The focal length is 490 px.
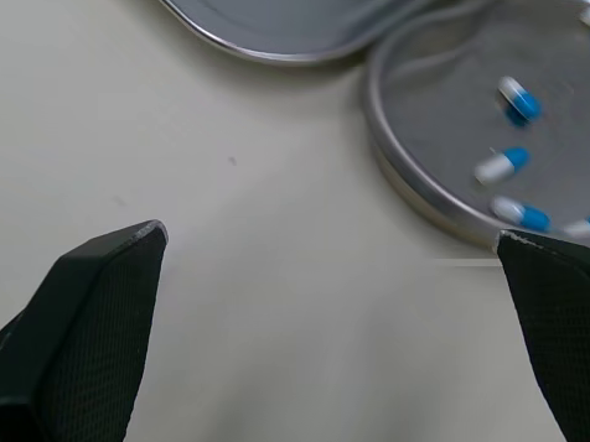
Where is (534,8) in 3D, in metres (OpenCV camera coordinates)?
(0.113, -0.100, 0.222)

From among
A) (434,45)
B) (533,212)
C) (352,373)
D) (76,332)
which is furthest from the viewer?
(434,45)

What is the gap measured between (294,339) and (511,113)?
0.13 m

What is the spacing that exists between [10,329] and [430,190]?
127mm

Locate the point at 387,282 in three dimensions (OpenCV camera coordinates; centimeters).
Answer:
(3.1, 2.1, 16.3)

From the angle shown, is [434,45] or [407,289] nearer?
[407,289]

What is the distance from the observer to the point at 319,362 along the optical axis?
14.9cm

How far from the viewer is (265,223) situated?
6.58 inches

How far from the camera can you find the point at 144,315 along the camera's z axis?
0.288 feet

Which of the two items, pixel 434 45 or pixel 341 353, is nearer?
pixel 341 353

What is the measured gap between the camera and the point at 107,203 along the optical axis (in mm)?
163

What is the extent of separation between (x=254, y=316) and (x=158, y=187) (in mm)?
57

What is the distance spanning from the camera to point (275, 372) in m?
0.14

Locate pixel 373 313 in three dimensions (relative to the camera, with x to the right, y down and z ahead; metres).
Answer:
(0.025, 0.030, 0.157)

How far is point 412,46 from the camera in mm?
190

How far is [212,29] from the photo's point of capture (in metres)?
0.19

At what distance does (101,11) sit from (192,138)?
74 mm

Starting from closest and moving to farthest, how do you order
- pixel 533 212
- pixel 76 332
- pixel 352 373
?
pixel 76 332
pixel 352 373
pixel 533 212

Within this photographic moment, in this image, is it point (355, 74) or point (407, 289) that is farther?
point (355, 74)

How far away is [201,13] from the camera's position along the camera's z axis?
193mm

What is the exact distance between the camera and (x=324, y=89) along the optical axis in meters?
0.19
